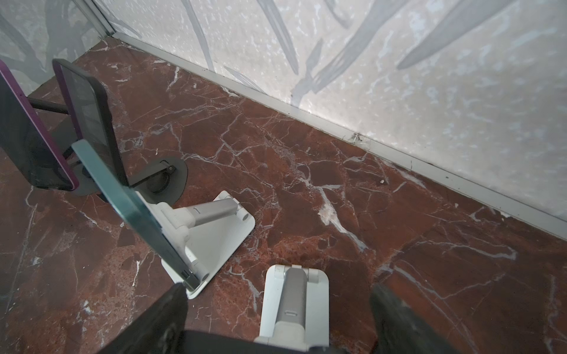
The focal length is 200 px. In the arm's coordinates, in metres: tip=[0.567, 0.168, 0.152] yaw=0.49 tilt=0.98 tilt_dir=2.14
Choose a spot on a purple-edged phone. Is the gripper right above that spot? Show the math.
Purple-edged phone: pixel (42, 168)
Going straight down, the gripper lands at: (293, 296)
Error right in the image ≈ -0.311 m
Error up in the image ≈ 0.129 m
Image right, in the arm's axes = (cos(yaw), sin(yaw)) = (cos(0.49), sin(0.49)) = (0.882, 0.471)
Image up, in the arm's axes = (-sin(yaw), cos(yaw)) = (-0.471, 0.882)
Move = error right × image right + error up × image up = -0.311 × (0.882, 0.471) + 0.129 × (-0.471, 0.882) = (-0.335, -0.033) m
Target = tip + move = (0.567, 0.168) + (-0.335, -0.033) = (0.232, 0.135) m
Length of the move = √((-0.335)² + (-0.033)²) = 0.337 m
Lined up (within 0.02 m)? 0.337 ≥ 0.02, so no
